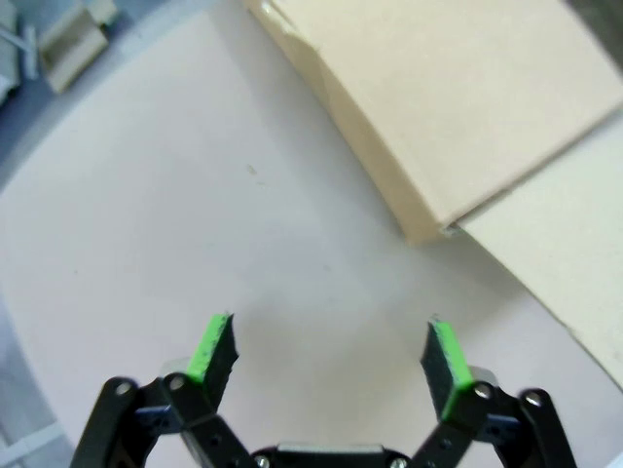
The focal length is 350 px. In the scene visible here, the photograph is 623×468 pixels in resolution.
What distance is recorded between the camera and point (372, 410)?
238 mm

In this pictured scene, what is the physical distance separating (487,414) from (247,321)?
19.3cm

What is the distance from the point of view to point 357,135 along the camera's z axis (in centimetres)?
18.9

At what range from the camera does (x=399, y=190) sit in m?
0.172

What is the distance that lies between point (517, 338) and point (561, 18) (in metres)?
0.221

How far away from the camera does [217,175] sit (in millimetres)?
260

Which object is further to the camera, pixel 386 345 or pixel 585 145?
pixel 386 345

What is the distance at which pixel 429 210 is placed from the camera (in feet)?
0.449

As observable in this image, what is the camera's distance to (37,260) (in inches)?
11.05

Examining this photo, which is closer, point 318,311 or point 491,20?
point 491,20

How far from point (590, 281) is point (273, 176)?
21.3 cm

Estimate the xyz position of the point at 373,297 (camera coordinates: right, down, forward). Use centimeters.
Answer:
(4.3, 4.1, 24.2)

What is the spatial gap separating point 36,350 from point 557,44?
0.494 metres

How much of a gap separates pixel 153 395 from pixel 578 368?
30.3 centimetres

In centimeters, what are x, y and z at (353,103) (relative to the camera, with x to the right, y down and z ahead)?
(1.8, -5.9, 14.7)

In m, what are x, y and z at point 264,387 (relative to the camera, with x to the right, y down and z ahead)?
(-0.036, 0.111, 0.248)

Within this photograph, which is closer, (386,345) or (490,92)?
(490,92)

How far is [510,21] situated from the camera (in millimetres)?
137

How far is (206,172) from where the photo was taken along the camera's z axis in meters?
0.261

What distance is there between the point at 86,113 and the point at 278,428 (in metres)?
0.335

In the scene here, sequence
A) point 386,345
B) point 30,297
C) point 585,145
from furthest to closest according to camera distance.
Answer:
1. point 30,297
2. point 386,345
3. point 585,145

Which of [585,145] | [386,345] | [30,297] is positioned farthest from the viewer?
[30,297]

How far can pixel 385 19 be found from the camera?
14.2 centimetres
